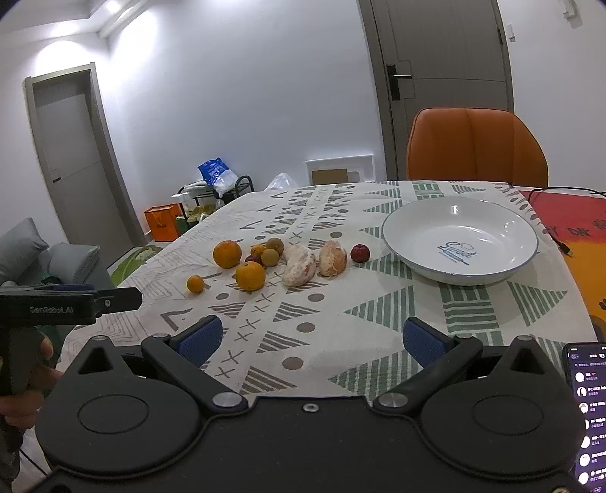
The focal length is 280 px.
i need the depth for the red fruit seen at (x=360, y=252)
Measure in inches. around 14.2 inches
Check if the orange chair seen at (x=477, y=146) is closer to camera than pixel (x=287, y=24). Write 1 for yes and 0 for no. 1
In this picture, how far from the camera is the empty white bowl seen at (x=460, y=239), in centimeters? around 35.8 centimeters
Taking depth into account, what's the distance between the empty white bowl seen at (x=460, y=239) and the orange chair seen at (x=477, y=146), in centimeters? around 58.6 centimeters
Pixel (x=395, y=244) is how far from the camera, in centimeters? around 33.3 centimeters
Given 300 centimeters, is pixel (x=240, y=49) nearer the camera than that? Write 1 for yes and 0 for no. 1
